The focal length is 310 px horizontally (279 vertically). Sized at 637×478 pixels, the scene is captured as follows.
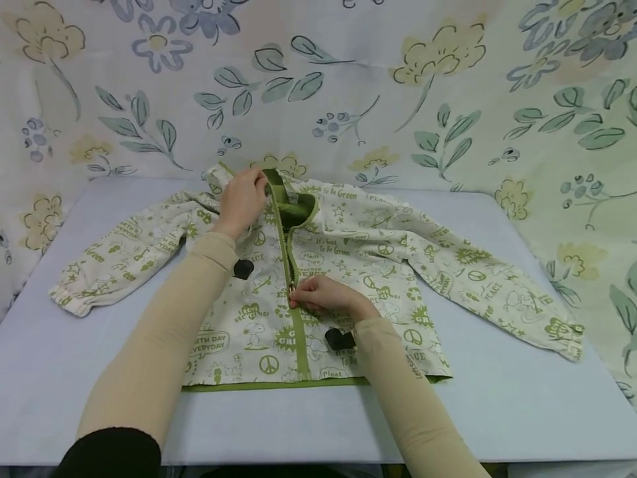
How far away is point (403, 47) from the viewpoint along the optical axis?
0.50 m

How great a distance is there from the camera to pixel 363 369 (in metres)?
0.45

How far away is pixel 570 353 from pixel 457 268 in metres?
0.23

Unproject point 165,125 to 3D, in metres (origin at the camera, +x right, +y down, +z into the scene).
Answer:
(-0.311, -0.255, 0.601)

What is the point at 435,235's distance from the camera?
2.200 ft

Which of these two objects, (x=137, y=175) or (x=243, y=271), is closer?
(x=243, y=271)

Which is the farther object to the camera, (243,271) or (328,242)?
(328,242)

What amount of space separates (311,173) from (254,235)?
26.1cm

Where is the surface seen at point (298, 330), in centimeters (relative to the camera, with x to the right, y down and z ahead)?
(-3.4, 16.9, 51.4)

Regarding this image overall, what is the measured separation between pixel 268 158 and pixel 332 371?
19.92 inches

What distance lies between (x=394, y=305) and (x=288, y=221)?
26.4 centimetres

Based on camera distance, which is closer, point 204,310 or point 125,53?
point 204,310

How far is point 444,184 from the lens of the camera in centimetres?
81.3

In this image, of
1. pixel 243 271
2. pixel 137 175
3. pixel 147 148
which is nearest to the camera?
pixel 243 271

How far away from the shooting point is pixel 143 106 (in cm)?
55.4

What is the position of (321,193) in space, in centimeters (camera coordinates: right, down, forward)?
(0.5, -10.2, 63.2)

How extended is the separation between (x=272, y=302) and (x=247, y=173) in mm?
244

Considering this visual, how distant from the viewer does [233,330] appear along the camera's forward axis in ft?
1.66

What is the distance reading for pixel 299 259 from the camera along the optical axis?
0.59m

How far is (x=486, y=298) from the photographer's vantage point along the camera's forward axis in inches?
24.84

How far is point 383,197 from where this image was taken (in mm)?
639

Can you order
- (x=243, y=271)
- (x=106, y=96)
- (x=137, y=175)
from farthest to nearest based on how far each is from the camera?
1. (x=137, y=175)
2. (x=106, y=96)
3. (x=243, y=271)

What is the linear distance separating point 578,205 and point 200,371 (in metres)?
0.73
